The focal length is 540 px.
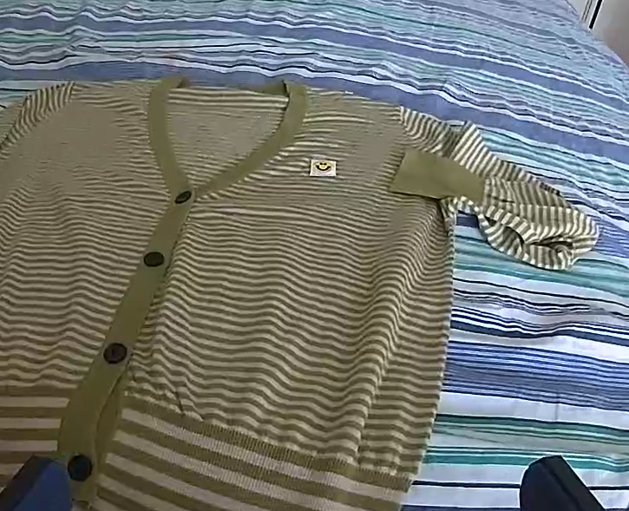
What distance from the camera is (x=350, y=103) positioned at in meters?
0.582

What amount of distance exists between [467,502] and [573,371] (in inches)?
5.43

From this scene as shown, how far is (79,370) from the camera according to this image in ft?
0.975

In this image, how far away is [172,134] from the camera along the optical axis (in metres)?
0.519

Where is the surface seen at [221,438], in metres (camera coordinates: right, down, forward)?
(-0.050, 0.099, 0.276)

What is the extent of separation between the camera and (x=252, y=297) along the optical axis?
35.5 cm

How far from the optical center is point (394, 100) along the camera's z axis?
61.3 centimetres

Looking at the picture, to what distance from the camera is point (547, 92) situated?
73.5 centimetres

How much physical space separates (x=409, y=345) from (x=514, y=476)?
0.108 meters

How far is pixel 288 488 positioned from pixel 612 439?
0.719ft

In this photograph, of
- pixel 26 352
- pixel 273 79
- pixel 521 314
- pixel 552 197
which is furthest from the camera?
pixel 273 79

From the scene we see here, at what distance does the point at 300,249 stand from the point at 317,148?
0.158m

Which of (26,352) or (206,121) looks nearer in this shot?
(26,352)

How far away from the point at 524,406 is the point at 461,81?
0.517 m

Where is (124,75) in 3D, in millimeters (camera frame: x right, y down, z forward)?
(-230, -225, 605)

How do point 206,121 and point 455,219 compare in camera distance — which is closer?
point 455,219

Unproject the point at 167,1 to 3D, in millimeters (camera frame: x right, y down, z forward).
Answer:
(-253, -458, 853)

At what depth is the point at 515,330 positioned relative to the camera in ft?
1.216

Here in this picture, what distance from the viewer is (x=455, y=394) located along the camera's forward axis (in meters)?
0.317

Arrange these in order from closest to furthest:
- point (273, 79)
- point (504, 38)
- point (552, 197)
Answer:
point (552, 197), point (273, 79), point (504, 38)

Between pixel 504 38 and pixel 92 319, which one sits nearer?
pixel 92 319

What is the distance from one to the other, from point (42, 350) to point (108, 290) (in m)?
0.062

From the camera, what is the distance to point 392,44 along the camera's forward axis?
770mm
